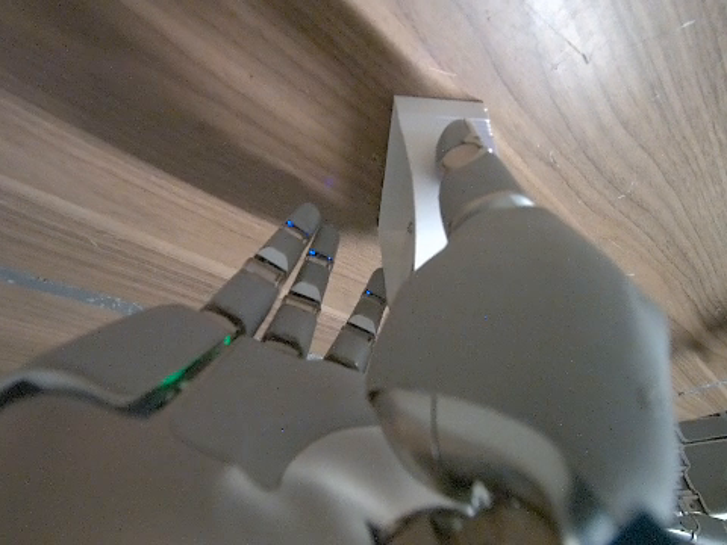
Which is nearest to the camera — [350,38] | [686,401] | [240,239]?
[350,38]

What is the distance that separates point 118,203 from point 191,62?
0.094 meters

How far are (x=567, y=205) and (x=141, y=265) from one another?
287 millimetres

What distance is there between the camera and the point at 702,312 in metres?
0.349

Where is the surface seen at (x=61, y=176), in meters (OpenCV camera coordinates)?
(-0.158, -0.046, 0.178)

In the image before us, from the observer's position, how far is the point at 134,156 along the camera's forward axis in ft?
0.573

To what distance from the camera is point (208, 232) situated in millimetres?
215

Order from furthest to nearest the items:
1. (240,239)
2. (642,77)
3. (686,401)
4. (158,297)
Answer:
(686,401) > (158,297) > (240,239) > (642,77)

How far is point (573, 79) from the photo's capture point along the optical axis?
16.4 cm

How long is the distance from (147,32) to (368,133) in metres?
0.099

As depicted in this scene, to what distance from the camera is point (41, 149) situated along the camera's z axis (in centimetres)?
16.8

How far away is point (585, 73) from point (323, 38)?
0.123 m

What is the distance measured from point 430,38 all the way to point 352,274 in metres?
0.149

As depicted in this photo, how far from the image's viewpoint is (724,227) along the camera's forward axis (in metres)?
0.254

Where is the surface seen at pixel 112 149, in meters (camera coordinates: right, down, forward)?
(-0.125, -0.057, 0.171)

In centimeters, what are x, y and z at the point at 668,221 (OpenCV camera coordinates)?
(21.8, -3.3, 24.4)

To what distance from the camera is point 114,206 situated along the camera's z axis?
0.641ft

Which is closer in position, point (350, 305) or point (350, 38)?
point (350, 38)

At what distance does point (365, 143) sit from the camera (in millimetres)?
180

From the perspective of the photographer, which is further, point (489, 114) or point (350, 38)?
point (489, 114)

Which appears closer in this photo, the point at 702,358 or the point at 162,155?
the point at 162,155

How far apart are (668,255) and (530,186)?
161 millimetres

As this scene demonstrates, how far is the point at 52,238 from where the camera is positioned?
8.17 inches
